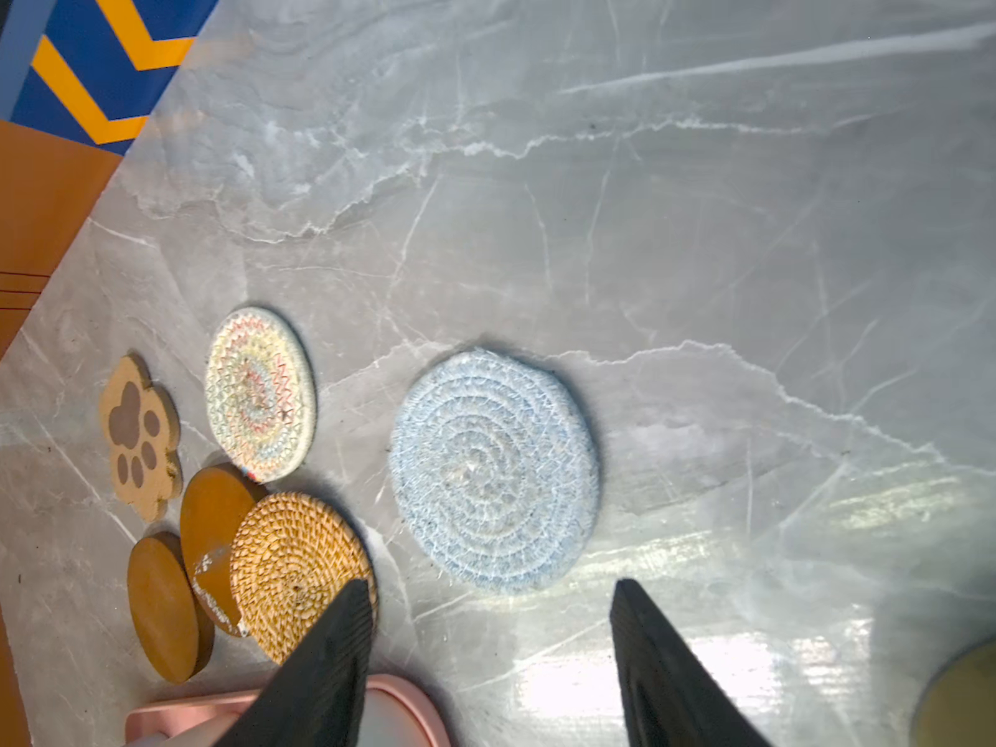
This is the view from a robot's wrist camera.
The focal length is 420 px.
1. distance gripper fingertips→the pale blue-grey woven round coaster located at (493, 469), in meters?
0.096 m.
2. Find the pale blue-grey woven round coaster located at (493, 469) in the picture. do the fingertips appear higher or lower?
Lower.
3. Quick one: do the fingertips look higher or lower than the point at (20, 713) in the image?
Higher.
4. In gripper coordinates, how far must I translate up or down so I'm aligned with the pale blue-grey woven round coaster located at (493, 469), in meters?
0.039 m down.
